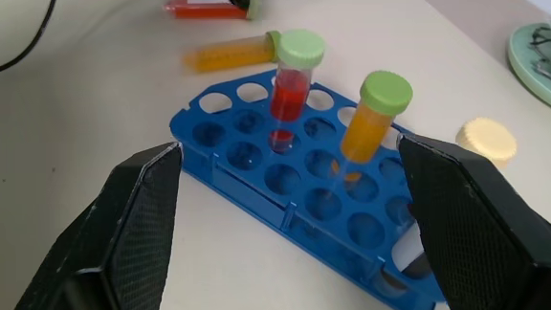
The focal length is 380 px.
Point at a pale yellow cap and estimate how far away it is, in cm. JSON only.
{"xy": [482, 136], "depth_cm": 23.5}
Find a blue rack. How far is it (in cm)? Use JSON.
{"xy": [348, 217], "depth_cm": 26.8}
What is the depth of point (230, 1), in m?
0.452
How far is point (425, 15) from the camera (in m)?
0.540
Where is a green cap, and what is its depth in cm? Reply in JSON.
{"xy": [386, 93], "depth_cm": 25.2}
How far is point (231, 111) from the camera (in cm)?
31.8
